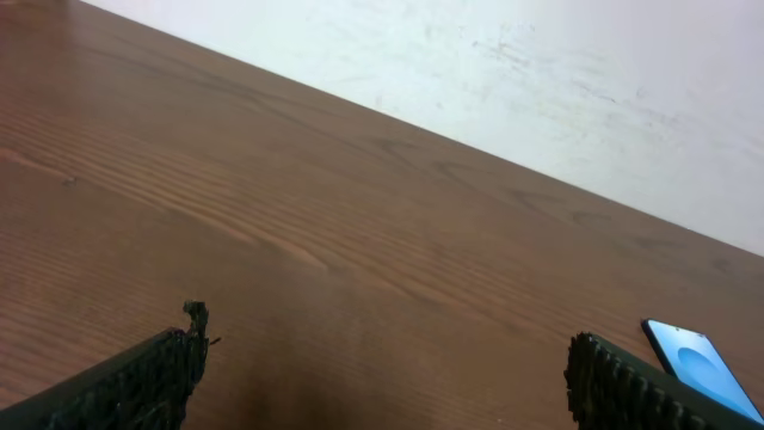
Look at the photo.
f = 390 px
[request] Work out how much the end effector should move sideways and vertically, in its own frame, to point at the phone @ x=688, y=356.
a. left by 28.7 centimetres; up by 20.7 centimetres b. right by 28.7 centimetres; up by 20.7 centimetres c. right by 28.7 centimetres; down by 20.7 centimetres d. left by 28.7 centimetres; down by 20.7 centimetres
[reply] c
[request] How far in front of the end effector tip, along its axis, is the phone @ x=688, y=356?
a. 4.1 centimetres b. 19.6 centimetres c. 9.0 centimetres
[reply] b
